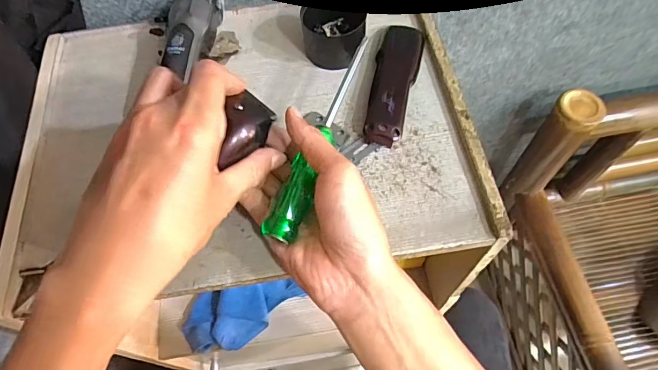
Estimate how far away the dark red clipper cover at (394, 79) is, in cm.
39.9
